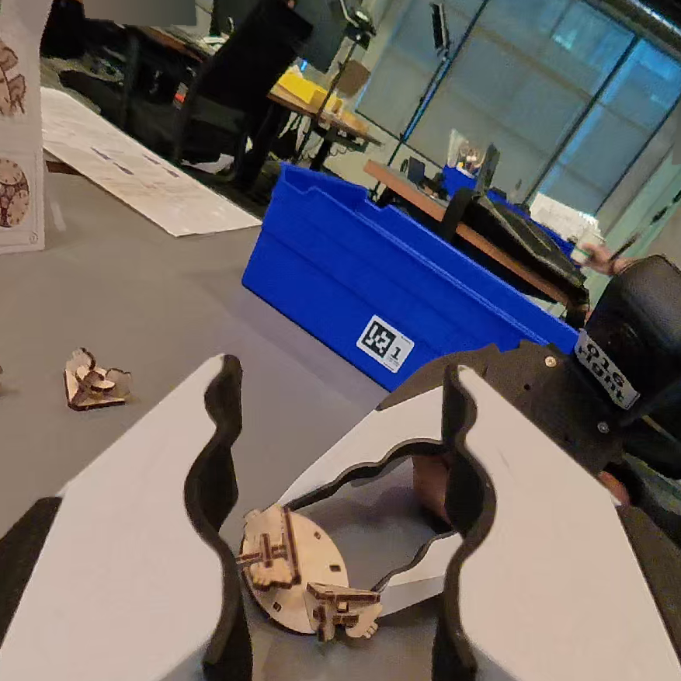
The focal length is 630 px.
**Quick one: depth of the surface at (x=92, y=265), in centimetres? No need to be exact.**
42 centimetres

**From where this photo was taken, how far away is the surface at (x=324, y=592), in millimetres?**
216 millimetres

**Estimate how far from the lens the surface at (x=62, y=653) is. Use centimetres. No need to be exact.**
7 centimetres

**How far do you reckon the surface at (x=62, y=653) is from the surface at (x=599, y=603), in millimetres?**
63 millimetres

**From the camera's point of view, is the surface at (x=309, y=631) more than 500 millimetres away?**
no

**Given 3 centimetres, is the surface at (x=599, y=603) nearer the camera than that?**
no

